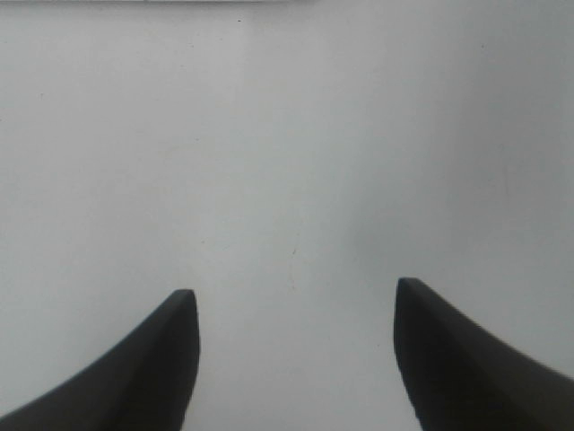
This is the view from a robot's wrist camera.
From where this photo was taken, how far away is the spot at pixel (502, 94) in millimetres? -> 263 mm
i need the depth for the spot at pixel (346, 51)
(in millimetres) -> 273 mm
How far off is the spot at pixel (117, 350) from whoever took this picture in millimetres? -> 86 mm
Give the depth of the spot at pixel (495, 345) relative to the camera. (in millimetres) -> 85 mm
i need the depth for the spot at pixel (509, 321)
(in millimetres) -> 260 mm
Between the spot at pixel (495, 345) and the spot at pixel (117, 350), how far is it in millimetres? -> 72 mm
